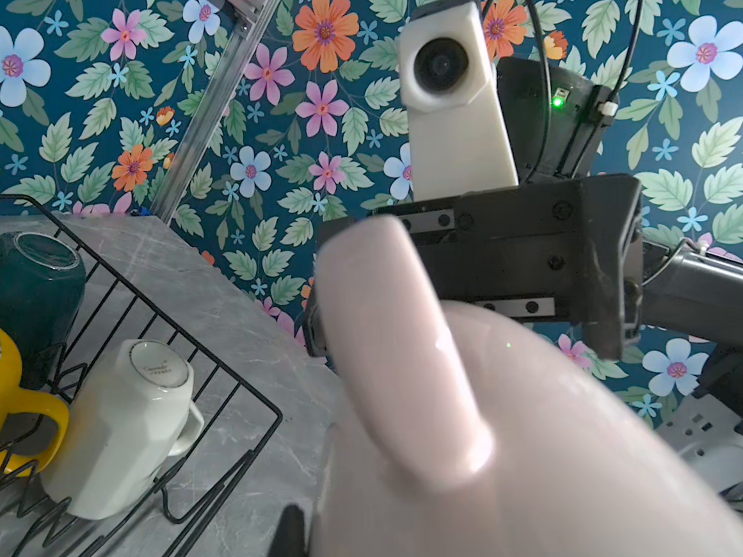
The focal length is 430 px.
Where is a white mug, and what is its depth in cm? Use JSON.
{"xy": [137, 419], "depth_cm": 29.6}
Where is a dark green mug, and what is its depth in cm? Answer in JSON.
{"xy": [26, 278], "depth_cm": 31.7}
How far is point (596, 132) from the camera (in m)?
0.269
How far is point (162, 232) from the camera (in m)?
0.825
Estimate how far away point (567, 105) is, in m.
0.258
